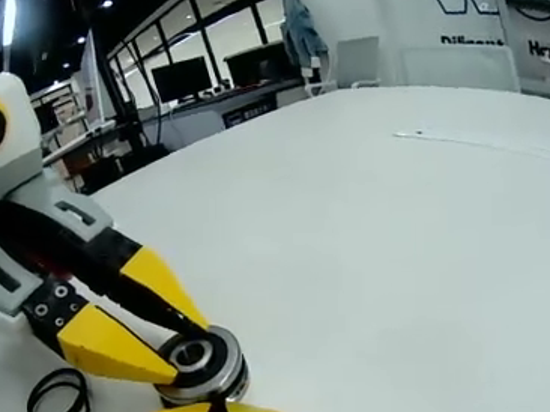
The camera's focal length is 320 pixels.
Operator: Say how much deeper the spot at (383, 26) sits than the spot at (220, 134).
Robot: 1.281 meters.
Operator: What's the distance from my viewpoint to the spot at (166, 354)?
Robot: 0.124 meters.
Operator: At what distance from the camera does the small silver metal wheel seen at (208, 363) appear?
Robot: 0.116 meters.
Operator: Determine whether the spot at (89, 211) is positioned at a distance of less than 0.07 meters from the camera. Write 1 for yes and 0 for no.
Robot: 0
Operator: From the camera, how far is the spot at (233, 230)?
Robot: 0.265 meters.
Operator: Depth to the spot at (226, 0), please.
Robot: 3.431 meters.
Operator: Is the spot at (224, 96) out past 5.4 meters from the camera? Write 1 for yes and 0 for no.
Robot: 0
